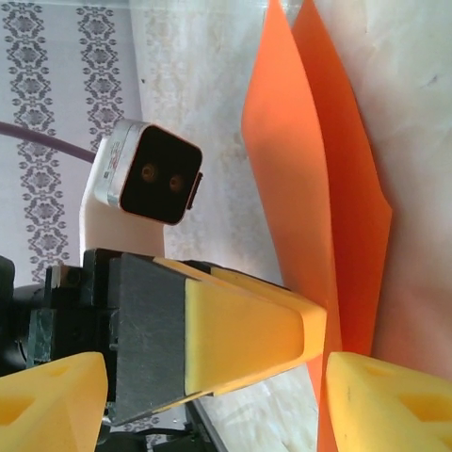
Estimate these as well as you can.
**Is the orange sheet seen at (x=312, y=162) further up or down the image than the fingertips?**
In the image, the orange sheet seen at (x=312, y=162) appears further up.

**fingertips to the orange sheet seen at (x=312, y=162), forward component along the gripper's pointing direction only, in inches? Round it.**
Approximately 3in.

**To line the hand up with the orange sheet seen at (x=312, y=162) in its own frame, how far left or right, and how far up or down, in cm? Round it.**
Go 4cm to the right and 3cm up.

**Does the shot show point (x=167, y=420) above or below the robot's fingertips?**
In the shot, point (x=167, y=420) is below the robot's fingertips.

